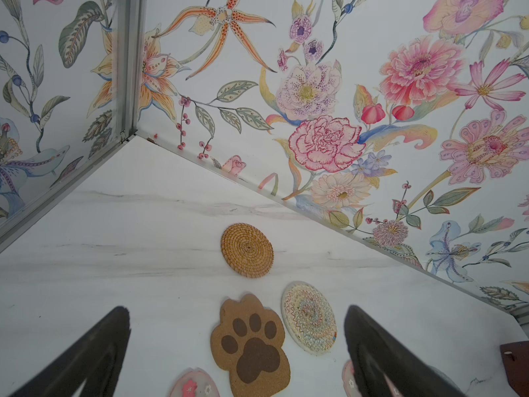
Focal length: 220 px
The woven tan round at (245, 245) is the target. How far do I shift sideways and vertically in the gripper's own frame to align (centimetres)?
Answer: 2.1 to the right / 18.7 down
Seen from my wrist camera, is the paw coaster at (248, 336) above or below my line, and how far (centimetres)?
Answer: 22.8 down
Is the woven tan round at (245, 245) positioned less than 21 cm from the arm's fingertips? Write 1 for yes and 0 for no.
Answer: 0
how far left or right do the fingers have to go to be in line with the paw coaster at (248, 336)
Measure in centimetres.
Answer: 1.9 to the right
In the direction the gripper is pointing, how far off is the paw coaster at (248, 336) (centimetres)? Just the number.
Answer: 13.8
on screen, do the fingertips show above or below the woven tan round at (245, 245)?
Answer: below
